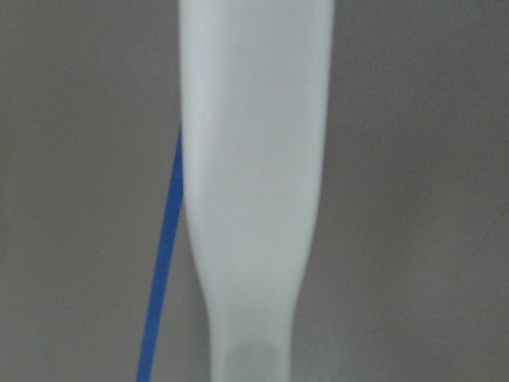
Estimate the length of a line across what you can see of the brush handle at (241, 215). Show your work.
Real size ≈ 4.3 cm
Opposite edges: (187, 215), (315, 215)
Size in pixels = 315 - 187 = 128 px
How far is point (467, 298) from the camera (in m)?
0.241
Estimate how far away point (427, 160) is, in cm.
23.3
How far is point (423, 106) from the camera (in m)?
0.228
